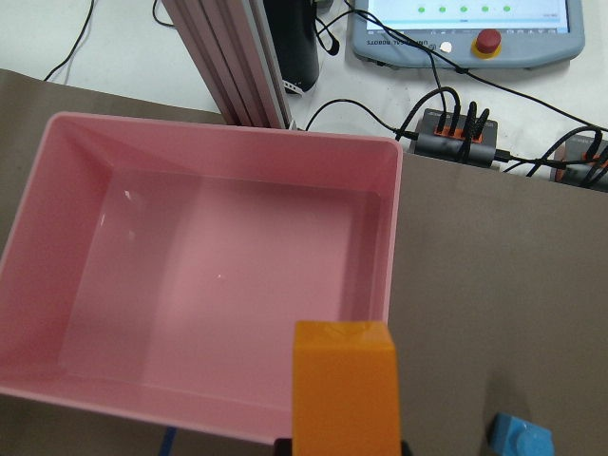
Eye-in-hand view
### Which one is deeper in the image, the spot at pixel x=391, y=380 or the spot at pixel x=541, y=66?
spot at pixel x=541, y=66

### What's the camera's distance to the spot at pixel x=85, y=436? [m] Round it.
0.42

### Which has the larger distance to the camera, the spot at pixel x=258, y=285 or the spot at pixel x=155, y=45?
spot at pixel x=155, y=45

